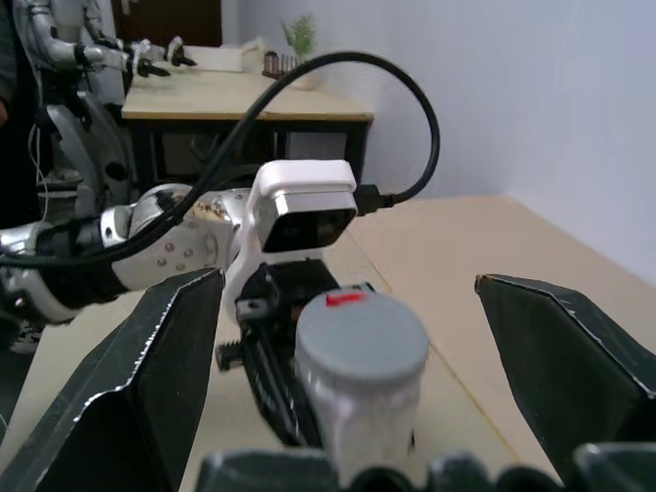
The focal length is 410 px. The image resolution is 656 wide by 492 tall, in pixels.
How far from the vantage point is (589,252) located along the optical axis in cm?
66.1

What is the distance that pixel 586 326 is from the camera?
69mm

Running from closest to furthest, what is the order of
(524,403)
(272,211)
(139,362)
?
(139,362) < (524,403) < (272,211)

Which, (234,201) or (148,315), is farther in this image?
(234,201)

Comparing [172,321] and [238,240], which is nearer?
[172,321]

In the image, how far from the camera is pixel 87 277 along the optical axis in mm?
266

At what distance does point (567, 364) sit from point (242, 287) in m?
0.174

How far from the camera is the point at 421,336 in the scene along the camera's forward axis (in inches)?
5.59

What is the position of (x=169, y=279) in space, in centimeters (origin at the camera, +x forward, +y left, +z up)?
(8.5, 3.3, -0.7)

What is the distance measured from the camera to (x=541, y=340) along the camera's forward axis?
0.079 metres

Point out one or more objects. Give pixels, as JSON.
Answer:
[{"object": "lid", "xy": [360, 338]}]

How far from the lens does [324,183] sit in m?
0.185

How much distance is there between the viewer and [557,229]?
72.3 cm

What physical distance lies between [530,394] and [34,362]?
42.0cm

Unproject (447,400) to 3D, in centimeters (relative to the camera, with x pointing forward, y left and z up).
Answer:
(36.6, -10.6, -13.7)

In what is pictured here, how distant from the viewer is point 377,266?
0.551m

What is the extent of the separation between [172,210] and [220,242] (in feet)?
0.134
